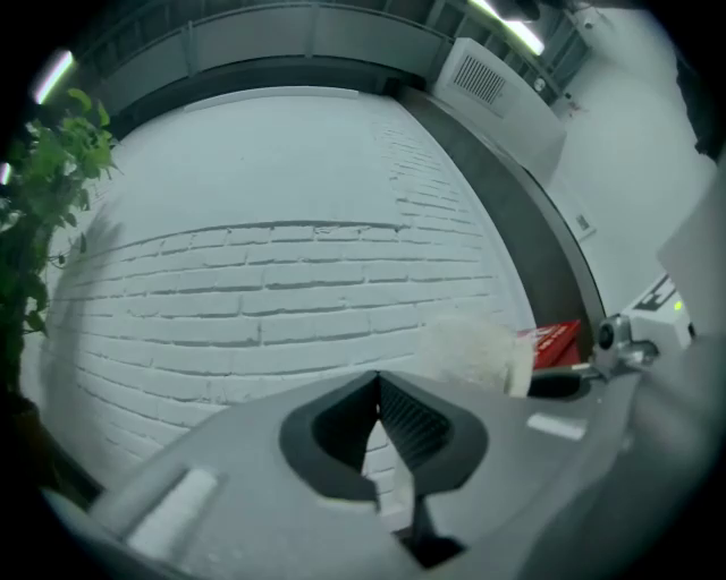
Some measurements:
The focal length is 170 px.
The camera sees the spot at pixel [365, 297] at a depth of 408 mm.
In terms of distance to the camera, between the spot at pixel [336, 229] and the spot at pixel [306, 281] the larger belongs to the spot at pixel [336, 229].
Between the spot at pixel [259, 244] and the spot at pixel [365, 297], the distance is 308 mm.
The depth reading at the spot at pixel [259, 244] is 390 mm.
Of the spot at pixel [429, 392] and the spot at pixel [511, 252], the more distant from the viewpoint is the spot at pixel [511, 252].
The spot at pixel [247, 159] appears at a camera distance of 496 mm.
